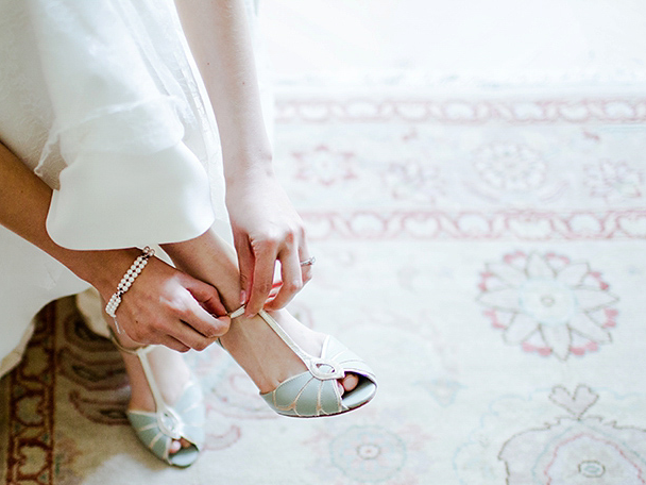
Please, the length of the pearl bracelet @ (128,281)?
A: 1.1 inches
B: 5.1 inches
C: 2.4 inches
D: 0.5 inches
C
